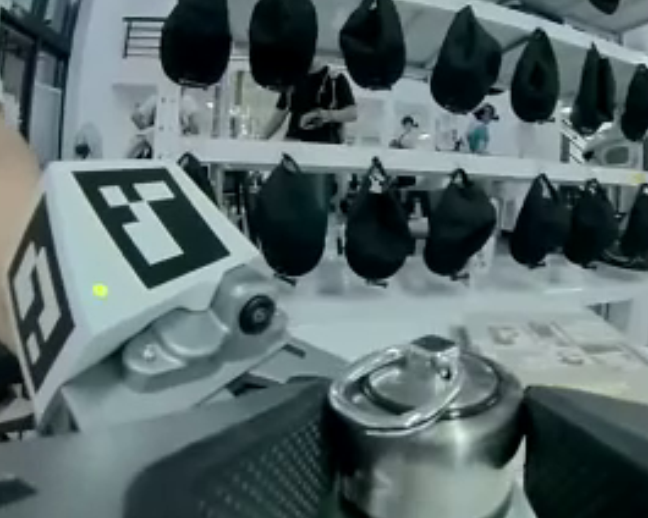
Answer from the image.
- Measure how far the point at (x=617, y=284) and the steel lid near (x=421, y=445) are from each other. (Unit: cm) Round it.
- Approx. 131 centimetres
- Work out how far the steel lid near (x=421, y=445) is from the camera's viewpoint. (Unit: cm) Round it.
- Approx. 9 centimetres
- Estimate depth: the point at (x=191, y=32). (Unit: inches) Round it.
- Approx. 26 inches
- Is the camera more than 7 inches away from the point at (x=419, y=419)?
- No
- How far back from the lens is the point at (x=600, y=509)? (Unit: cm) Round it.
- Approx. 6 centimetres
